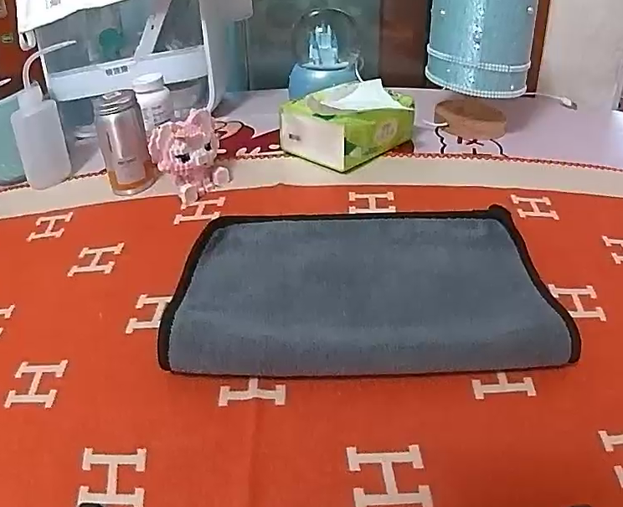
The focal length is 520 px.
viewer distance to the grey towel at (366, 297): 38.9 cm
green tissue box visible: Yes
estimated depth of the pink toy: 51.4 cm
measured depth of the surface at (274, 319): 36.9 cm
